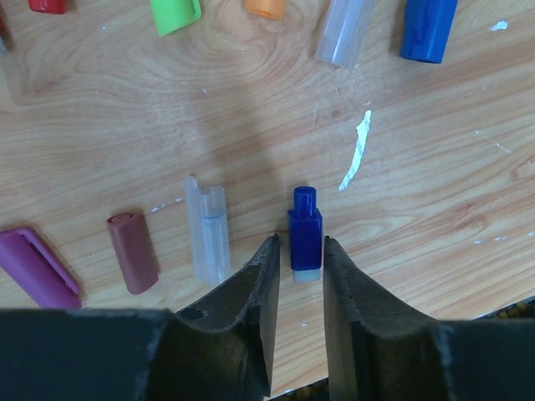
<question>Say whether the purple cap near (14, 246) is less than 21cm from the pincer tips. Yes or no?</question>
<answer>yes</answer>
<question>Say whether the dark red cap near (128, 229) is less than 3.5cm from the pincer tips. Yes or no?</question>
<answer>no</answer>
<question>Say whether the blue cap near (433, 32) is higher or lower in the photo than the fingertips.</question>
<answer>higher</answer>
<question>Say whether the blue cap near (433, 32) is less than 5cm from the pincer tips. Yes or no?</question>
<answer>no</answer>
